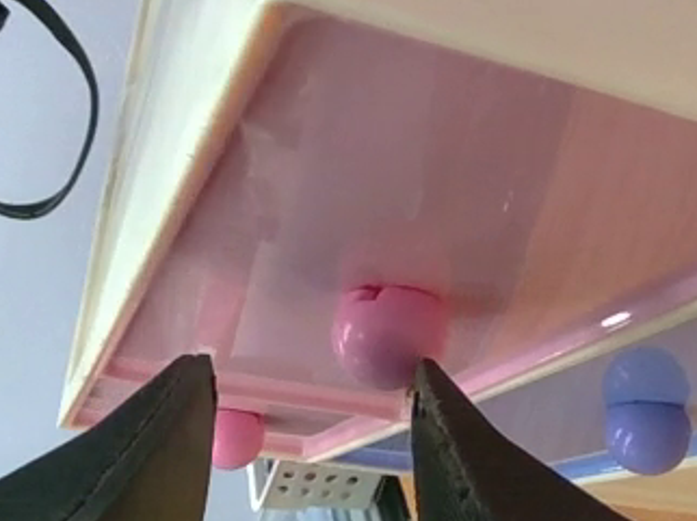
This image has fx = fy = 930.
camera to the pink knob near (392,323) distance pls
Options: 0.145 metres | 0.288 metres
0.145 metres
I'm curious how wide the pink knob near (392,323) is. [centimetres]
1.8 centimetres
